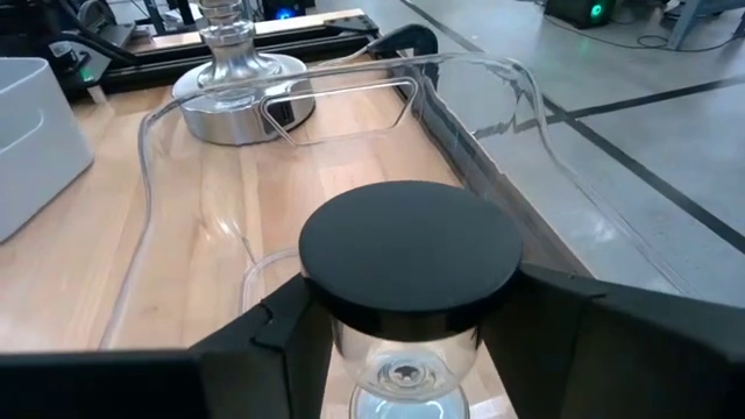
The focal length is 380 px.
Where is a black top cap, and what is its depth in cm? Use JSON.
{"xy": [412, 244], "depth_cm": 8.4}
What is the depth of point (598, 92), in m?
2.07
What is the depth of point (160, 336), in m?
0.20
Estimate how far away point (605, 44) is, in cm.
254.6
